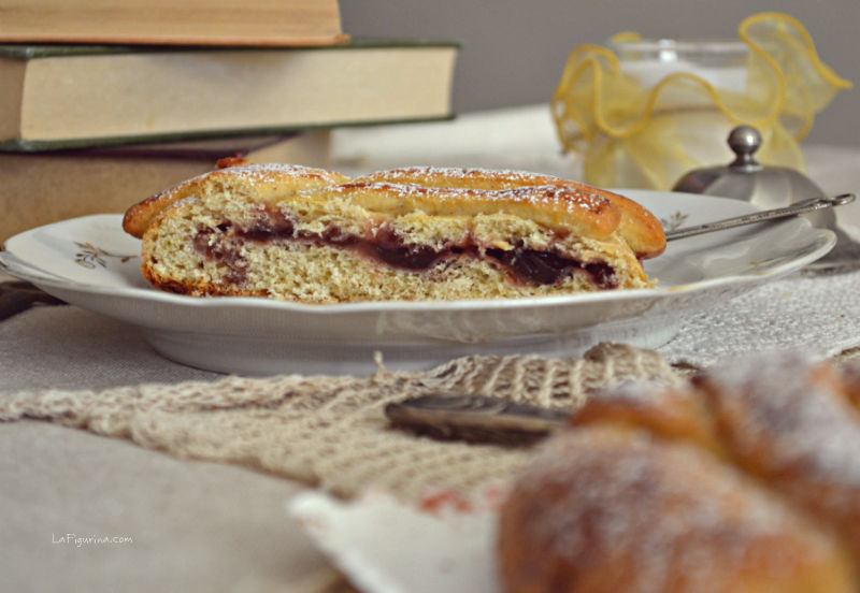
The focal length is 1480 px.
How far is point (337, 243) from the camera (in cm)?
37.8
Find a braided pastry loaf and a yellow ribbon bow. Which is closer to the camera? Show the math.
Braided pastry loaf: pixel (390, 233), depth ≈ 37.3 cm
Yellow ribbon bow: pixel (690, 103), depth ≈ 56.9 cm
Comparison: 37.3 < 56.9
Answer: braided pastry loaf
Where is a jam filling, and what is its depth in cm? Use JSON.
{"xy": [393, 250], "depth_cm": 37.4}
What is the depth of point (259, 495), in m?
0.279
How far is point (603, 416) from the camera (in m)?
0.246
